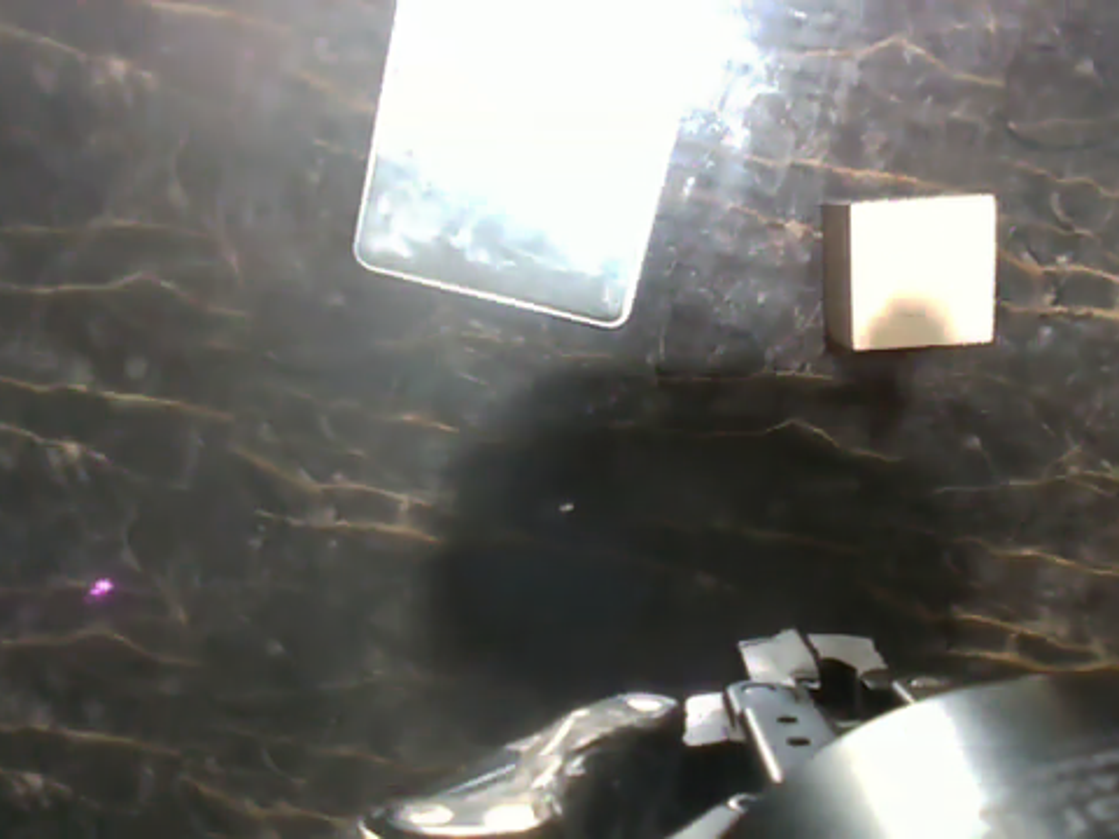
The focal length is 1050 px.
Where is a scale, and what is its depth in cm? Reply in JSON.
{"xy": [528, 152], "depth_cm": 39.3}
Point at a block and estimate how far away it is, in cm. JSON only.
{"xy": [908, 273], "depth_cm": 36.2}
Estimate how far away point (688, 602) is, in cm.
43.1
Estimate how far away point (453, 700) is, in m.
0.436
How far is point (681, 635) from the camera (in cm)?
43.3
